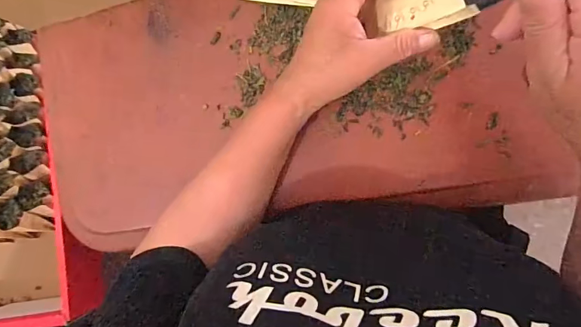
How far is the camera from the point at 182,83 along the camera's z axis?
0.423m

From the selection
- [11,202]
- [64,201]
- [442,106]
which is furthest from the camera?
[11,202]

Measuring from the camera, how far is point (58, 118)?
0.436 m

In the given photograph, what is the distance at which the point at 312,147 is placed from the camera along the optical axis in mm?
407

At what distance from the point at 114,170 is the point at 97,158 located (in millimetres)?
24

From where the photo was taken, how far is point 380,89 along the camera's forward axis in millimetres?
397

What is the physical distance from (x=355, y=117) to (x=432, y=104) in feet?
0.236

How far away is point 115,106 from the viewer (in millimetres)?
427

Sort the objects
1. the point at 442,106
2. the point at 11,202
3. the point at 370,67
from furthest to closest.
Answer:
the point at 11,202 > the point at 442,106 > the point at 370,67

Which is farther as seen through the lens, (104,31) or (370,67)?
(104,31)

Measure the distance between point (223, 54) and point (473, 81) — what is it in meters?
0.243

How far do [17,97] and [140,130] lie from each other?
228 millimetres

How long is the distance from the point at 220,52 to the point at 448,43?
221 mm

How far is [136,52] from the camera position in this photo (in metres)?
0.425

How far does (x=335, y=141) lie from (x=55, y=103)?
0.315 meters

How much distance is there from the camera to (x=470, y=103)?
1.287 ft

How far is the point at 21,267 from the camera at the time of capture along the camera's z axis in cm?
59.5

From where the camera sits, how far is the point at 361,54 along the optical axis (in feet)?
1.054

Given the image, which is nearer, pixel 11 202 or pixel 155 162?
pixel 155 162

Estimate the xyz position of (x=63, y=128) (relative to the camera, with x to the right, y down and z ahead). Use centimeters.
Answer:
(-25.4, -3.9, 43.3)

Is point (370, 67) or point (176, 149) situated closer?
point (370, 67)

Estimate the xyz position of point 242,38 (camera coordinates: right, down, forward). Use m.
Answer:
(-0.050, -0.129, 0.408)

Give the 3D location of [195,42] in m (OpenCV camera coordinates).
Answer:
(-0.101, -0.130, 0.418)
